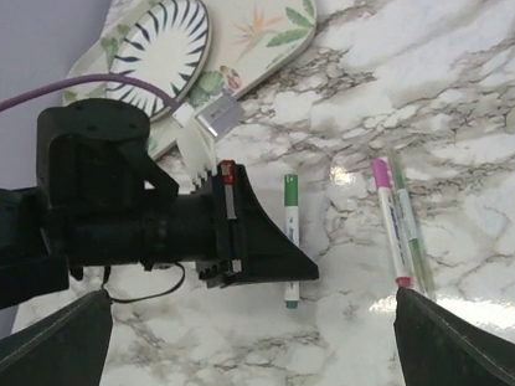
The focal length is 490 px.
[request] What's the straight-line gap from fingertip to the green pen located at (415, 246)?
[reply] about 0.293 m
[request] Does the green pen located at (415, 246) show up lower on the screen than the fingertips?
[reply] no
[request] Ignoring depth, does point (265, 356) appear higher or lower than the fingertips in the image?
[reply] lower
